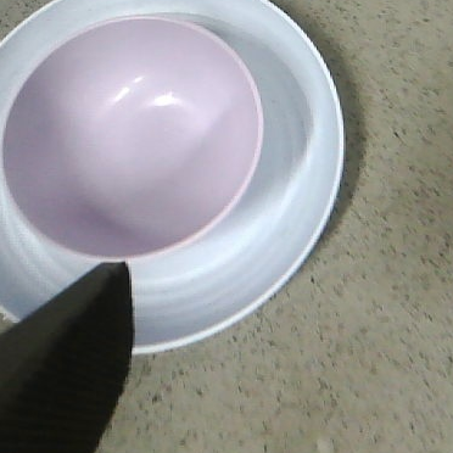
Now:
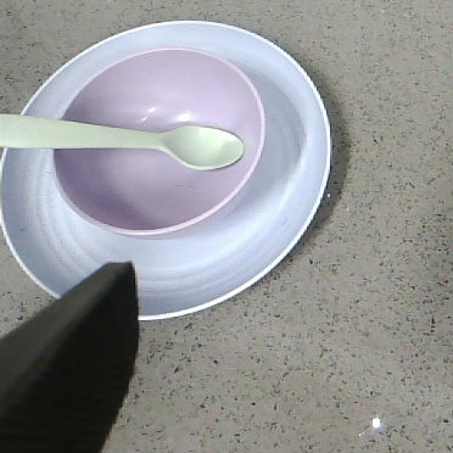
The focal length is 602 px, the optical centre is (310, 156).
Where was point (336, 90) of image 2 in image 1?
[353, 66]
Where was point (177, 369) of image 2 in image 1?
[155, 398]
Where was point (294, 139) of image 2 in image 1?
[299, 131]
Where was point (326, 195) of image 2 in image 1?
[336, 202]
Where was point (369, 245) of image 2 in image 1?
[382, 265]
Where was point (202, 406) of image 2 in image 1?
[183, 442]
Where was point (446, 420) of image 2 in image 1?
out of view
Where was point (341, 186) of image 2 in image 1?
[352, 189]
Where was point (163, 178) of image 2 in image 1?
[142, 170]
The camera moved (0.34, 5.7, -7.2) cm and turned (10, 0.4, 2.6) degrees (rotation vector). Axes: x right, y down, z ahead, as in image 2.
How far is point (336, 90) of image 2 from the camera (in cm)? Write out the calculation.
Match in image 1: (353, 66)
Lens distortion: small
Corrected for the turn = (353, 66) rotated by (-10, -0.4, -2.6) degrees = (347, 170)
Parallax in y = 170 - 90 = 80 px
Pixels from centre = 170 - 156 = 14 px
Depth = (focal length * move down - pixels from centre * move ahead) / parallax = (602 * 5.7 - 14 * (-7.2)) / 80 = (3431.4 - (-100.8)) / 80 = 3532.2 / 80 = 44.2 cm
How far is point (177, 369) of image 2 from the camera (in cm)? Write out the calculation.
Match in image 1: (155, 398)
Lens distortion: small
Corrected for the turn = (155, 398) rotated by (-10, -0.4, -2.6) degrees = (150, 539)
Parallax in y = 539 - 369 = 170 px
Pixels from centre = 539 - 156 = 383 px
Depth = (focal length * move down - pixels from centre * move ahead) / parallax = (602 * 5.7 - 383 * (-7.2)) / 170 = (3431.4 - (-2757.6)) / 170 = 6189 / 170 = 36.4 cm
